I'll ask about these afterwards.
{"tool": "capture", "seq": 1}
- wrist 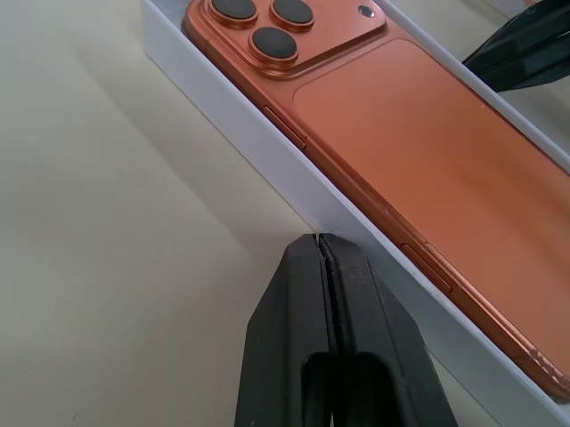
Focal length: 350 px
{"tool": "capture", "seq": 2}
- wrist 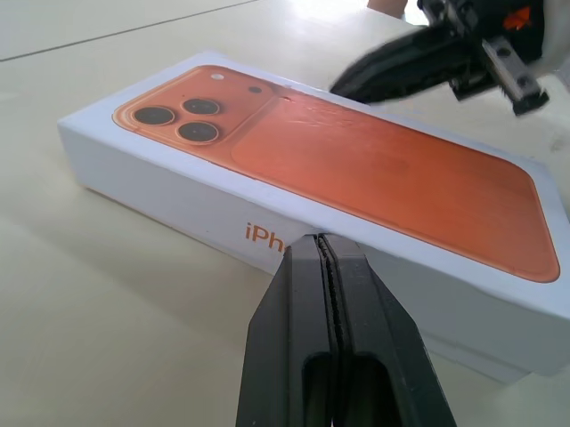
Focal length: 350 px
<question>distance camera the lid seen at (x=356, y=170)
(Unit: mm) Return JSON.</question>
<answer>{"estimate_mm": 130}</answer>
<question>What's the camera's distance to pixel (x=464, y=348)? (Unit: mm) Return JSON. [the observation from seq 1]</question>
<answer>{"estimate_mm": 85}</answer>
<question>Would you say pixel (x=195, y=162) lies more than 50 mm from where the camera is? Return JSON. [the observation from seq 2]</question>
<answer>{"estimate": true}</answer>
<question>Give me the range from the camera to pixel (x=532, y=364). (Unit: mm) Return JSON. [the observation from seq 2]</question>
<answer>{"estimate_mm": 108}</answer>
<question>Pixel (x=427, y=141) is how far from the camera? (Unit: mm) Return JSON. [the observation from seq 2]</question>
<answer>{"estimate_mm": 158}</answer>
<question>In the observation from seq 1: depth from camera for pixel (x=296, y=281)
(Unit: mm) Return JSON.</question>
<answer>{"estimate_mm": 68}</answer>
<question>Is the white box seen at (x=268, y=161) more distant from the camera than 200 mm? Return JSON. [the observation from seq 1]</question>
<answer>{"estimate": false}</answer>
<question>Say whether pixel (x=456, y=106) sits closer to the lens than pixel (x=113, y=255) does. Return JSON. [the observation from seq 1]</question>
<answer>{"estimate": false}</answer>
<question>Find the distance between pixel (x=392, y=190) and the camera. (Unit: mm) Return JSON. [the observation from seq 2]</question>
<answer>{"estimate_mm": 124}</answer>
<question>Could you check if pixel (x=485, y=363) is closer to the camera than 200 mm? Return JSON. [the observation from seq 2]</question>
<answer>{"estimate": true}</answer>
